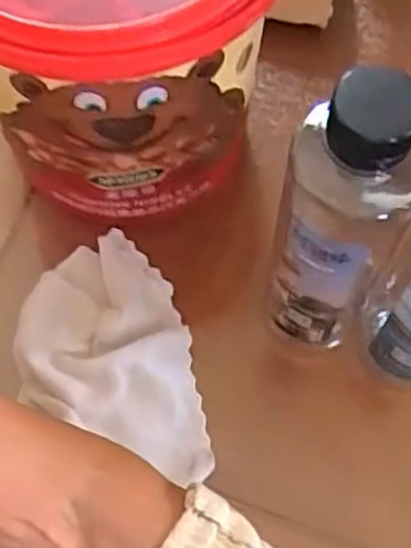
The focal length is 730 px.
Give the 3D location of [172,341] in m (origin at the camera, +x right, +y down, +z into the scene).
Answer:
(-0.017, 0.037, 0.388)

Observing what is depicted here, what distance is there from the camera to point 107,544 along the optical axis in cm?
30.4

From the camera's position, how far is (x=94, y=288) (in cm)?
40.3

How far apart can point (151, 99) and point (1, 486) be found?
17.5 cm

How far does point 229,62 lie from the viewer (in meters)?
0.339

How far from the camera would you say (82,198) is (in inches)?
16.32

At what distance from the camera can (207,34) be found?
296 mm

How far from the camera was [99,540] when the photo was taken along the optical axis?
304 mm

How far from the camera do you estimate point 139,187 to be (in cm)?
39.4

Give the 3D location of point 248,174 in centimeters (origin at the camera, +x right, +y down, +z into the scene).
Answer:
(2.6, -5.9, 45.2)

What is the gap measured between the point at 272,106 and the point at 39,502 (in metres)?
0.294

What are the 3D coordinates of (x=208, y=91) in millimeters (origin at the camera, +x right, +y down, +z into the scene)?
(1, -82, 346)

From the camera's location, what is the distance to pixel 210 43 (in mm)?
300

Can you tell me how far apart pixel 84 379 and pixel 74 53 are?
0.161 metres

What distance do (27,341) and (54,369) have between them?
0.066ft

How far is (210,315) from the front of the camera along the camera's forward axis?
559 millimetres

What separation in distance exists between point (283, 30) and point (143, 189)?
0.174 metres

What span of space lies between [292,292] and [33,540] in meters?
0.161
